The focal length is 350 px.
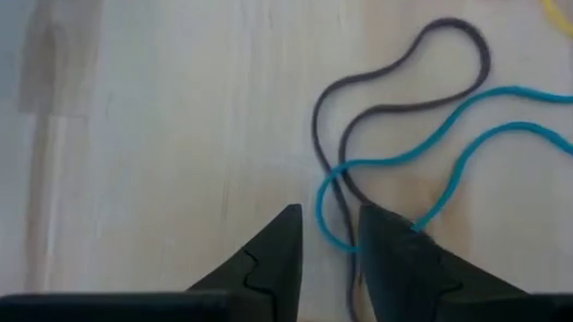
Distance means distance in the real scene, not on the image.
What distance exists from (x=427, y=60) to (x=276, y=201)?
75 mm

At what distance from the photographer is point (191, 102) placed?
121 millimetres

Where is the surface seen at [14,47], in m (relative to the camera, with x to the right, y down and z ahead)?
(-0.091, -0.038, 0.121)

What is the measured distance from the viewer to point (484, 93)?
127 mm

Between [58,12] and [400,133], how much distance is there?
125 millimetres

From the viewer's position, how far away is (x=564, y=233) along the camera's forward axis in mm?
123

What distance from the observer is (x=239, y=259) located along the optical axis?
7.0 centimetres

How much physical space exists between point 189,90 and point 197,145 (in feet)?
0.064

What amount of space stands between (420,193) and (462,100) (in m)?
0.038

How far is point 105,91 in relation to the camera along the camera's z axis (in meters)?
0.120

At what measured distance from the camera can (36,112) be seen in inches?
4.66

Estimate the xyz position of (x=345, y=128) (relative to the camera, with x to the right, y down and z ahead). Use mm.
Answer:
(21, -11, 123)

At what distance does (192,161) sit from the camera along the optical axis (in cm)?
11.9

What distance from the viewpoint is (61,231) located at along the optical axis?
0.375 feet
